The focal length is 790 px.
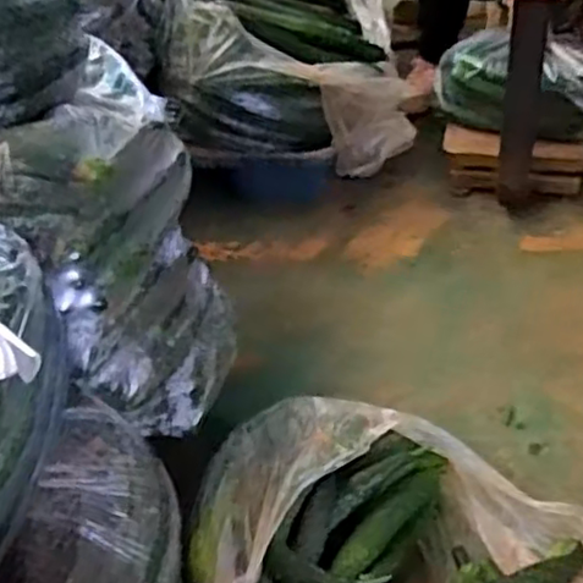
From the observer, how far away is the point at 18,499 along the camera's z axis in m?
0.607

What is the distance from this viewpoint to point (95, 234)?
0.813 m

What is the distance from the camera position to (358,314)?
143.2 cm

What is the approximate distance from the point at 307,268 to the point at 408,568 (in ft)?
2.339

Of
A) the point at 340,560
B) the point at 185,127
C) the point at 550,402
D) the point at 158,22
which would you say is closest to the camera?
the point at 340,560

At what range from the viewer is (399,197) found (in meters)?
1.659

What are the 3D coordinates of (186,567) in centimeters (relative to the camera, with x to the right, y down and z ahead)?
(-11.4, 29.9, 83.5)

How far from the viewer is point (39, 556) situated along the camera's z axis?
66.2 cm

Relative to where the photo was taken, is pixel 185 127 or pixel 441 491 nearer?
pixel 441 491

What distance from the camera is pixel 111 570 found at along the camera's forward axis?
27.55 inches

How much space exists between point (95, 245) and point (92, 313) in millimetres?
70

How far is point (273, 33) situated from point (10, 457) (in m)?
1.147

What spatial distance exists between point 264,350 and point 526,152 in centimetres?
59.9

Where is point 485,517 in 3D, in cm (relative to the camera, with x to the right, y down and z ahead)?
(25.5, 29.6, 100.8)

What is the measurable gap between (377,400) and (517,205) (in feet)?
1.825

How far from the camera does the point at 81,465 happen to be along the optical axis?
2.542 ft

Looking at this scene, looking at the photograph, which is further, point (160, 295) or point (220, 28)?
point (220, 28)

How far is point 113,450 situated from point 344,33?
3.576 ft

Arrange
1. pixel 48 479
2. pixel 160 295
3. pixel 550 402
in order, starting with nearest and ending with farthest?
pixel 48 479
pixel 160 295
pixel 550 402

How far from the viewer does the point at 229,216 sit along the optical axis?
1.636 metres

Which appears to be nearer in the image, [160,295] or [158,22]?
[160,295]

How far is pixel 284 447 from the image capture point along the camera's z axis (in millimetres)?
910

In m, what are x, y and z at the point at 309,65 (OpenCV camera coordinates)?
(0.035, -0.425, 1.531)
